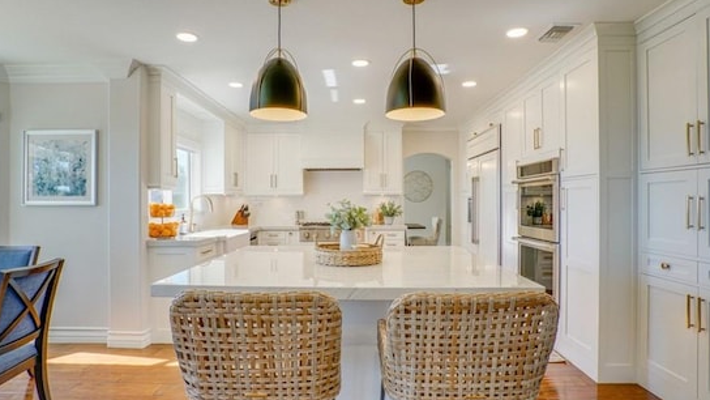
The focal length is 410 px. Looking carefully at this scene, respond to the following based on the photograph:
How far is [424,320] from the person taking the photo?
1281 millimetres

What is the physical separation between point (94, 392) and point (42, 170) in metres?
2.06

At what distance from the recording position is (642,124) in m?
2.65

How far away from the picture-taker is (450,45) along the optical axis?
3.00 metres

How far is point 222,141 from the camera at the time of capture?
17.0 feet

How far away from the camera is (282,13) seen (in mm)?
2500

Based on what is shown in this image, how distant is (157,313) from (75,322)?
0.75 metres

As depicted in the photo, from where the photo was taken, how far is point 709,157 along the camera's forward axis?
2164 mm

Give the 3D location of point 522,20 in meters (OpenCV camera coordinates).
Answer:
(1.07, -1.15, 2.60)

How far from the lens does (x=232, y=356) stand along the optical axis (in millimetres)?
1333

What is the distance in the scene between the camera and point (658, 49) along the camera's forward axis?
2.52 m

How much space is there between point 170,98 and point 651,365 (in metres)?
4.25

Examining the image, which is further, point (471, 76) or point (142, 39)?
point (471, 76)

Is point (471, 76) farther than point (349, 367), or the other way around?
point (471, 76)

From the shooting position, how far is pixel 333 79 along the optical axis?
3.84 m

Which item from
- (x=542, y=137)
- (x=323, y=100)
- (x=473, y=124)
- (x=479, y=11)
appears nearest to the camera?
(x=479, y=11)

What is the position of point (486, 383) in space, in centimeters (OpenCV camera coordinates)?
(43, 61, 135)

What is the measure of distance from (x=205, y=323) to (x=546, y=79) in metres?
3.28

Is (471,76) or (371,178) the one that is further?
(371,178)

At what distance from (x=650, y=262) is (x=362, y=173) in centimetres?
414

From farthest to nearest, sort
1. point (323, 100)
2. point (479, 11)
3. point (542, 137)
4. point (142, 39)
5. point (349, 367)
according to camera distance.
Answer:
point (323, 100) > point (542, 137) > point (142, 39) > point (479, 11) > point (349, 367)

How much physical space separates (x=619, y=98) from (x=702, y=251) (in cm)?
108

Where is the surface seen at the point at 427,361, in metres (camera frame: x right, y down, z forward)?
(0.24, 0.53, 1.33)
